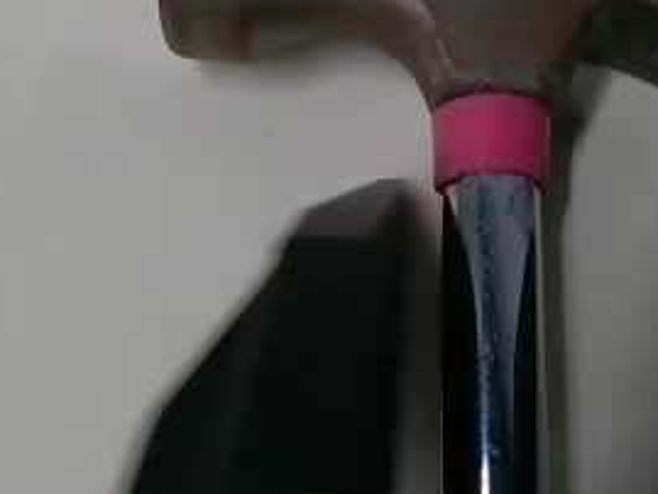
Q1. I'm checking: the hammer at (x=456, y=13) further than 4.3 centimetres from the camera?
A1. yes

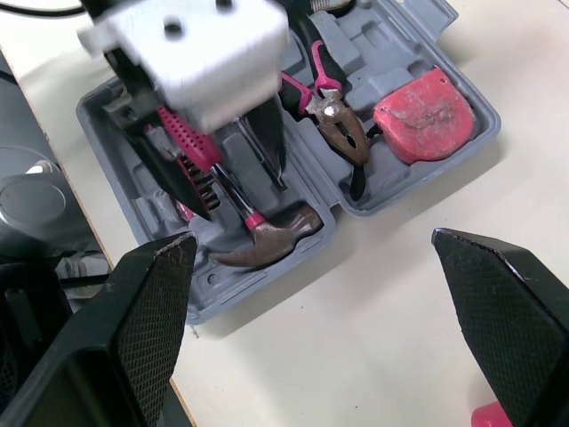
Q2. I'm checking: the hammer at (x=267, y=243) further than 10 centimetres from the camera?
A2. yes

